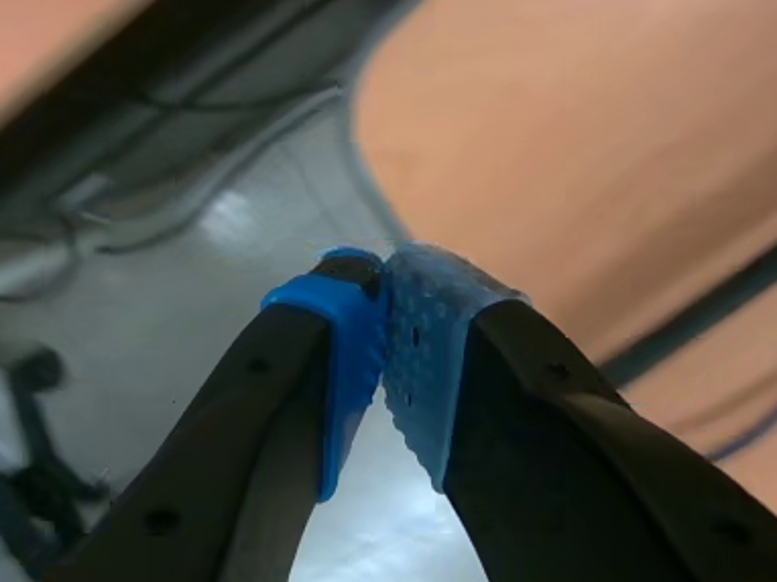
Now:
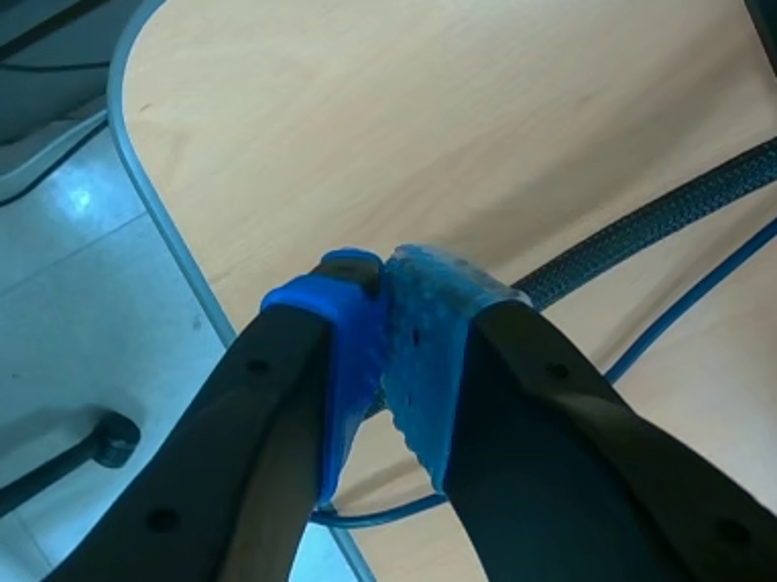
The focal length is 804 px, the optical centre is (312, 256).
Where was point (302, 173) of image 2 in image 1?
[522, 179]
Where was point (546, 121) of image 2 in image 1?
[758, 106]
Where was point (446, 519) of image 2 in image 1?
hidden
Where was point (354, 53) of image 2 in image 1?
[566, 64]
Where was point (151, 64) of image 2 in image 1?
[377, 93]
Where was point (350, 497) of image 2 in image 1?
hidden
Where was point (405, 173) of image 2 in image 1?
[622, 170]
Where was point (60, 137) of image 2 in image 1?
[218, 167]
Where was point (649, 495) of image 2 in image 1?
on the gripper
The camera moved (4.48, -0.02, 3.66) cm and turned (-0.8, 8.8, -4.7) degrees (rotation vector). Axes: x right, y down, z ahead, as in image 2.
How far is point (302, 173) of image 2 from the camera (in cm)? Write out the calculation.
Match in image 1: (522, 179)
Lens distortion: small
Corrected for the turn = (522, 179) rotated by (0.8, -8.8, 4.7) degrees = (400, 182)
Parallax in x = 400 - 302 = 98 px
Pixels from centre = 400 - 312 = 88 px
Depth = (focal length × move right - pixels from centre × move ahead) / parallax = (804 × 4.48 - 88 × 3.66) / 98 = (3601.92 - 322.08) / 98 = 3279.84 / 98 = 33.5 cm
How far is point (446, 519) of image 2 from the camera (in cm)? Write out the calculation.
Match in image 1: hidden, so can't triangulate
Depth by eye ≈ 35.1 cm
